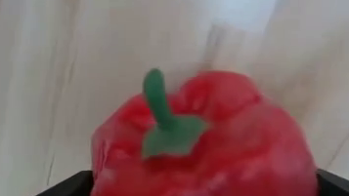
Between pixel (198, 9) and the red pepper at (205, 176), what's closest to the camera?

red pepper at (205, 176)

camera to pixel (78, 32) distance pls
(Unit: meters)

0.117

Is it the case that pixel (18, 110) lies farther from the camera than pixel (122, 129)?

Yes.

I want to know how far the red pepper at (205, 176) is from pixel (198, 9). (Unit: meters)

0.068

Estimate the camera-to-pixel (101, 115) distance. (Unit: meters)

0.126

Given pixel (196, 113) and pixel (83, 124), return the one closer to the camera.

pixel (196, 113)

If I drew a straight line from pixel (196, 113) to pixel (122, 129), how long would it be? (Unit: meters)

0.023

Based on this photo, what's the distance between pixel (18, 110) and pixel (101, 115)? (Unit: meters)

0.031

